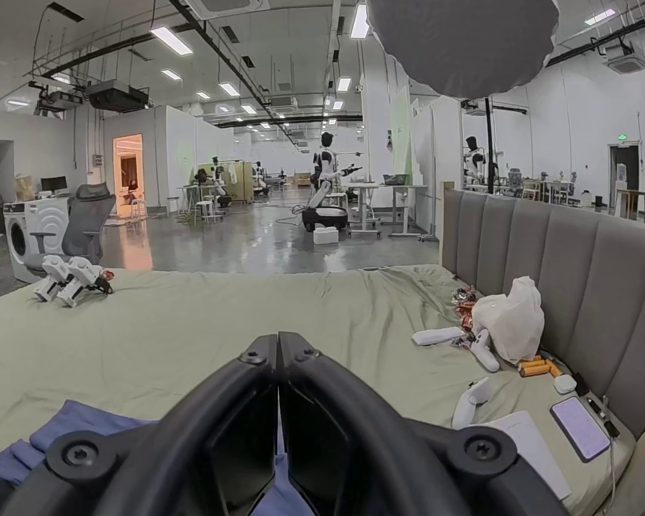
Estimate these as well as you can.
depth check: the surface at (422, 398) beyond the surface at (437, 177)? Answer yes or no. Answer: No
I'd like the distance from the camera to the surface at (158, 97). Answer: I'd estimate 607 cm.
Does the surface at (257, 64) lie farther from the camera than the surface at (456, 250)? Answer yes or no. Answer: Yes
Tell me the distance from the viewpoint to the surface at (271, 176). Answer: Around 733 cm.
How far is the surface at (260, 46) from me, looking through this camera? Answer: 623 cm from the camera.
